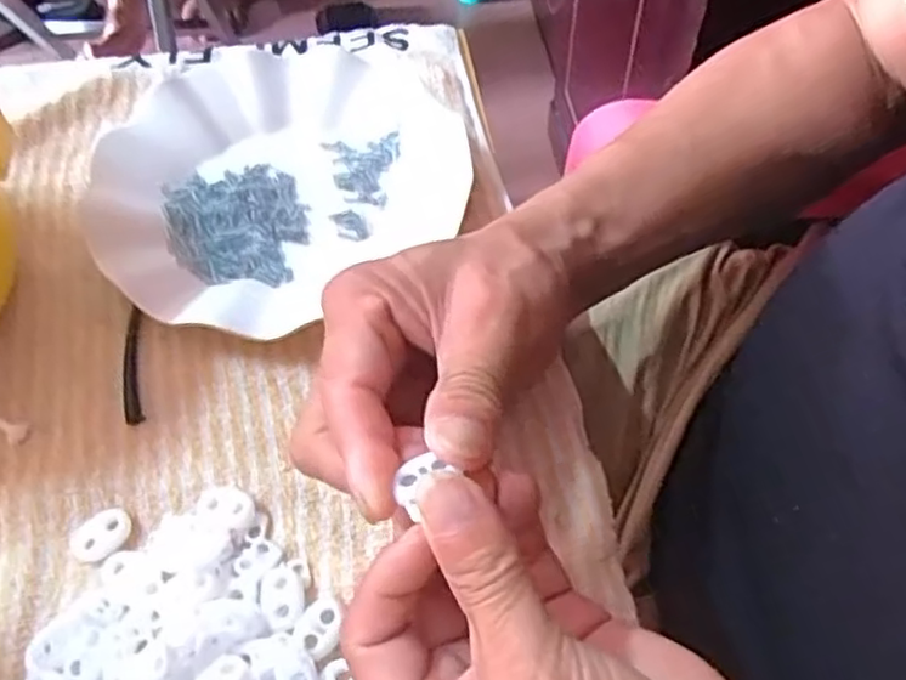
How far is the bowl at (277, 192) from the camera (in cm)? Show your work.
Opposite edges: (84, 192), (469, 192)
True size: about 19.6 cm
Apparent size = 469 - 84 = 385 px
Focal length: about 790 px
Depth = focal length * true size / apparent size = 790 * 19.6 / 385 = 40.2 cm
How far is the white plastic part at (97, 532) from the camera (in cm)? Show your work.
Opposite edges: (72, 555), (130, 516)
True size: about 2.7 cm
Apparent size = sqrt((130 - 72)^2 + (555 - 516)^2) = 70 px
Depth = focal length * true size / apparent size = 790 * 2.7 / 70 = 30.5 cm
